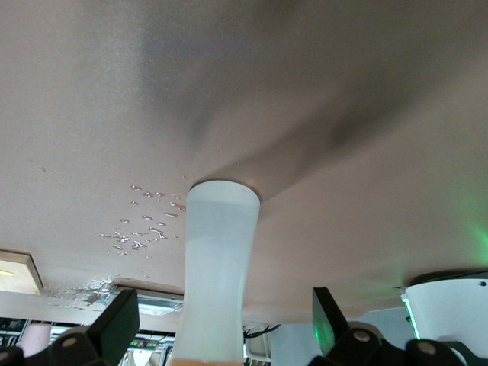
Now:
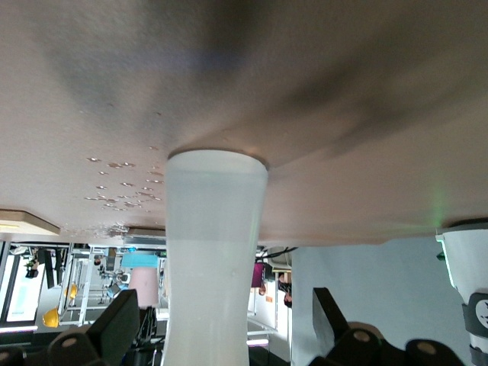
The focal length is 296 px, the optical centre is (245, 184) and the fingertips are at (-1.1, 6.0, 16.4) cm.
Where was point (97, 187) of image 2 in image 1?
[118, 221]
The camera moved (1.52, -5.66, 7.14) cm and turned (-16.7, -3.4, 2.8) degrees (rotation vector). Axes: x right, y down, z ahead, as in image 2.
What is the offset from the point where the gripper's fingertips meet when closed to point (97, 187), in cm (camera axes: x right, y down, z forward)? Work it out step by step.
Same point in image 1: (118, 221)
Lens distortion: small
Without the rotation = (118, 221) rotated by (16.7, 3.4, -2.8) degrees = (138, 140)
Parallax in y = 140 - 187 = -47 px
Pixels from centre = 140 - 184 = -44 px
Depth = (focal length * move down - pixels from centre * move ahead) / parallax = (296 * (-5.66) - (-44) * 7.14) / (-47) = (-1675.36 - (-314.16)) / (-47) = -1361.2 / (-47) = 29.0 cm
Right of the camera: about -14.6 cm
Down from the camera: about 0.4 cm
From the fingertips = (right, down, depth) - fingertips = (-14.6, 0.4, 29.0) - (-1.1, 6.0, 16.4) = (-13.5, -5.6, 12.6) cm
Between the fingers? no
